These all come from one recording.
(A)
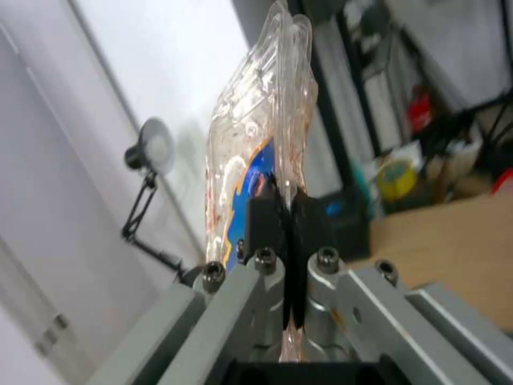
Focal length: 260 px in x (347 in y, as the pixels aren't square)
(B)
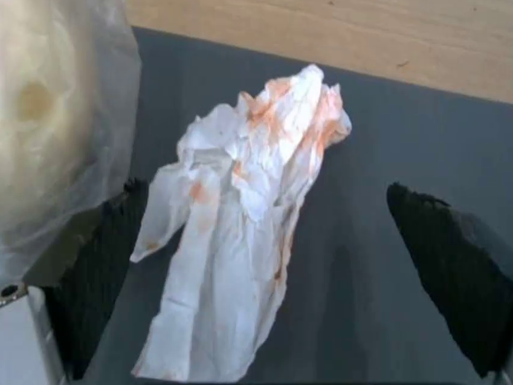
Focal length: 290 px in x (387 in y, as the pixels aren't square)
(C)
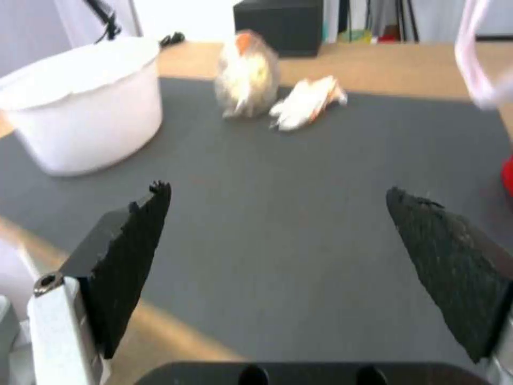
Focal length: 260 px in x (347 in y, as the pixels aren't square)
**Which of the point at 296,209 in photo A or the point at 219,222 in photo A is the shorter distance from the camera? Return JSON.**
{"answer": "point at 296,209 in photo A"}

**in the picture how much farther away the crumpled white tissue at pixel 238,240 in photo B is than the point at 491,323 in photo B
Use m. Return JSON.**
{"answer_m": 0.041}

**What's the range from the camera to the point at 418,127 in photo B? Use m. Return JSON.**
{"answer_m": 0.191}

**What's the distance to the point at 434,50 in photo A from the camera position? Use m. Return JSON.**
{"answer_m": 2.361}

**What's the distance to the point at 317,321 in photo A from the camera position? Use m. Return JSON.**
{"answer_m": 0.094}

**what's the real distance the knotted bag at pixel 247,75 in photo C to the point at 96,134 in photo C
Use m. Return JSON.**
{"answer_m": 0.217}

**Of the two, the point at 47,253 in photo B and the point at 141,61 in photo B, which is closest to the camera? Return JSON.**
{"answer": "point at 47,253 in photo B"}

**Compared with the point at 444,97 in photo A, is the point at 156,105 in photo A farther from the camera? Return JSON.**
{"answer": false}

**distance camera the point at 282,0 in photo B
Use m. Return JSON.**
{"answer_m": 0.220}

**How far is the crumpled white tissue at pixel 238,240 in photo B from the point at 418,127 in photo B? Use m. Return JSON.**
{"answer_m": 0.140}

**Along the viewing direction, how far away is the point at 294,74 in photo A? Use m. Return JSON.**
{"answer_m": 0.142}

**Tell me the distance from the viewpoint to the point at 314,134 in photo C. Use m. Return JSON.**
{"answer_m": 0.380}

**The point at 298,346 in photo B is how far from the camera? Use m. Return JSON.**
{"answer_m": 0.123}

